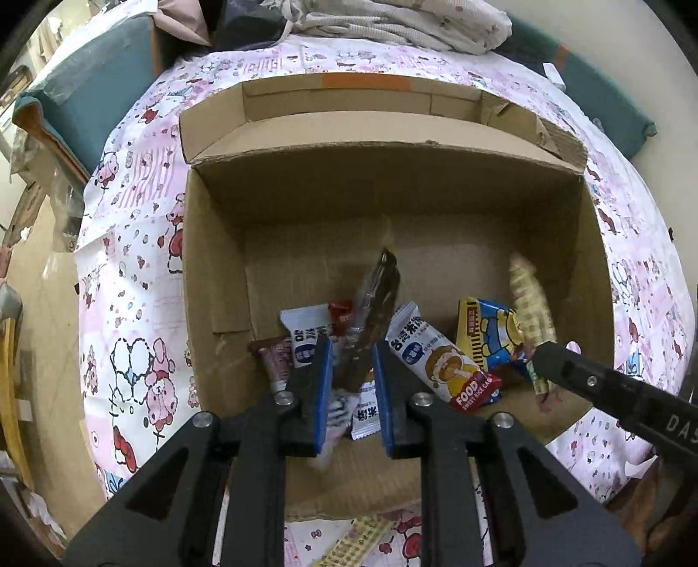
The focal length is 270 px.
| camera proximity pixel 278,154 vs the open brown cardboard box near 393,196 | pixel 278,154 |
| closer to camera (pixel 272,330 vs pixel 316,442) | pixel 316,442 |
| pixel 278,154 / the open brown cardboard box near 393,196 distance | 92 millimetres |
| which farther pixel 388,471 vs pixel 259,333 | pixel 259,333 |
